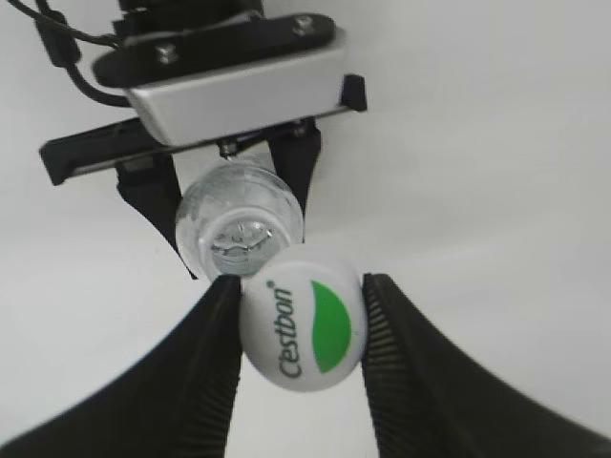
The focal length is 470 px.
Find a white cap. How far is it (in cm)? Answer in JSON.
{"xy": [302, 330], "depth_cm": 10.2}
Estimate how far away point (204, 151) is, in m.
0.31
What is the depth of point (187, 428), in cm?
6.9
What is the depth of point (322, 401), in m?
0.34
